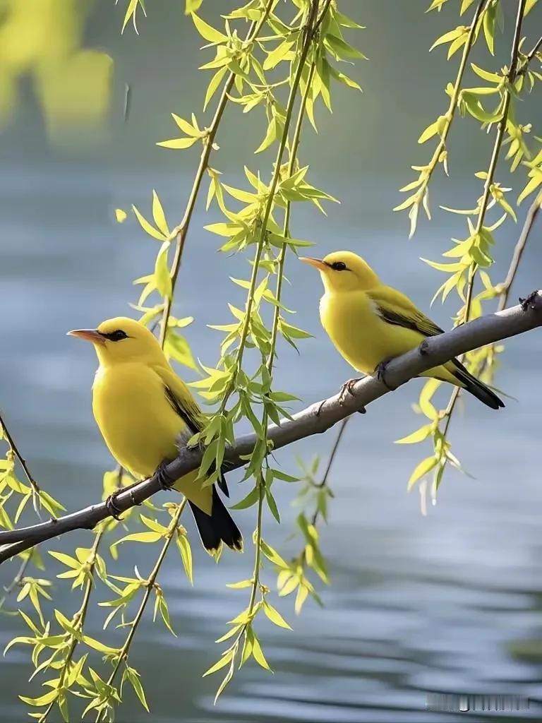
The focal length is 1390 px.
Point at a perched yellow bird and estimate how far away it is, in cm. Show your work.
Location: (152, 419)
Endpoints: (100, 325), (235, 548)
Apparent size = sqrt((235 - 100)**2 + (548 - 325)**2) = 261 px
True size ~ 20.5 cm
Depth = focal length * true size / apparent size = 1390 * 20.5 / 261 = 109.2 cm
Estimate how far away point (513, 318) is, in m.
0.849
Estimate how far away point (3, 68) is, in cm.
72.9
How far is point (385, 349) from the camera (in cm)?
112.9
